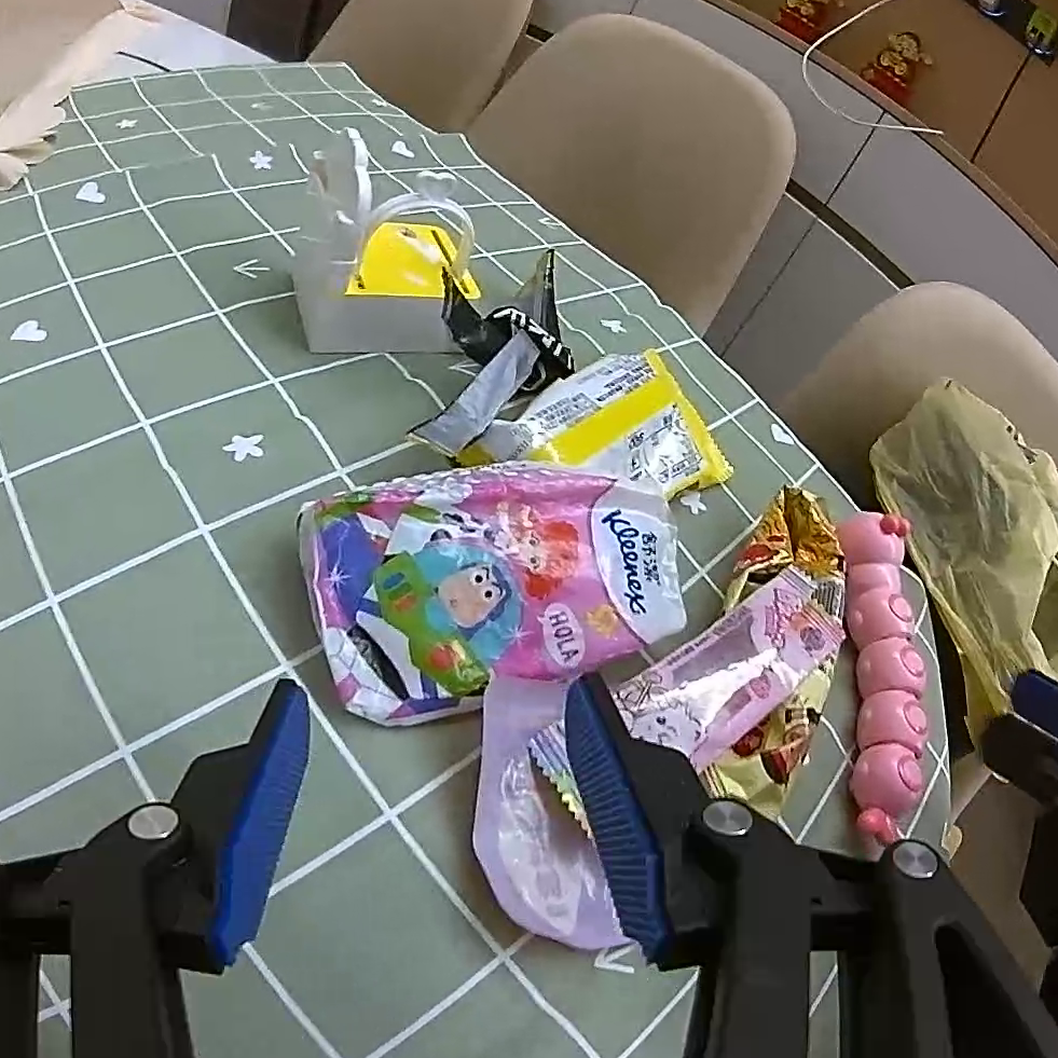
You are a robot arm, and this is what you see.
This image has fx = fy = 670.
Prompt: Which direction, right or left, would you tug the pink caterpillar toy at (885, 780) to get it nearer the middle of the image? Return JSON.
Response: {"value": "left"}

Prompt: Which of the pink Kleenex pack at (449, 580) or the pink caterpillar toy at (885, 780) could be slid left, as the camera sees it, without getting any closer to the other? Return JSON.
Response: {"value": "the pink Kleenex pack"}

